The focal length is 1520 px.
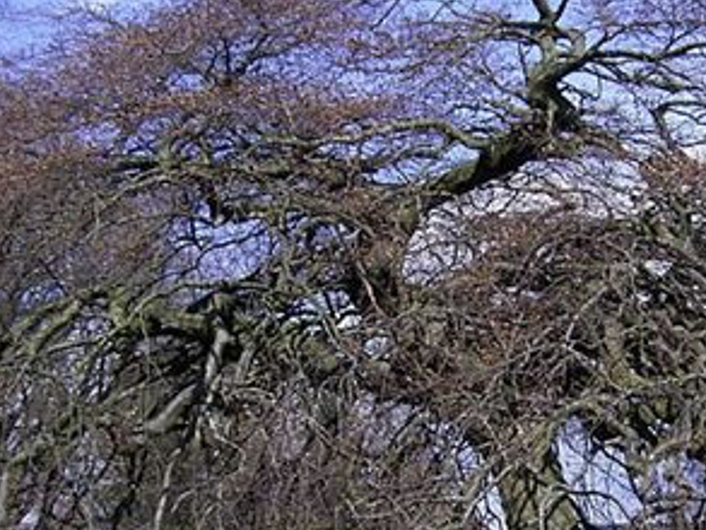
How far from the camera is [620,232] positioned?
43.9 feet

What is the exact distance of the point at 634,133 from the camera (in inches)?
572

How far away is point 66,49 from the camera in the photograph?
49.7ft

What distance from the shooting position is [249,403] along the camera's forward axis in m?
13.8

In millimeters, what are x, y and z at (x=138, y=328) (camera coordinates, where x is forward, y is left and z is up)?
(14066, 1941, -587)

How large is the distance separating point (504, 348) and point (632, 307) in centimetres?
125

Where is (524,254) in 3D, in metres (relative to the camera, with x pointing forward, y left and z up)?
(13.61, -1.53, 0.10)

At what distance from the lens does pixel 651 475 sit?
38.8ft

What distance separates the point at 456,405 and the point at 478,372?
372mm

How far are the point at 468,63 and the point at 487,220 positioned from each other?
1680mm

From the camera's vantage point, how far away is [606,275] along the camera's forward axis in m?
13.0

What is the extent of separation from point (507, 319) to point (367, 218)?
5.57 ft

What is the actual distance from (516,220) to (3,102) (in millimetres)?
5005

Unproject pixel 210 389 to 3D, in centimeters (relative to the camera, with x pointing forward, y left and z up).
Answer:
(1366, 126, -111)

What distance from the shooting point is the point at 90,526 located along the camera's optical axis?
13693 millimetres

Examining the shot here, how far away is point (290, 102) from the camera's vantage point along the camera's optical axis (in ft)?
47.0

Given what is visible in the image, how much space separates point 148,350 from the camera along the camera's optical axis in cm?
1447

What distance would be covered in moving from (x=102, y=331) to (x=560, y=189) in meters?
4.38
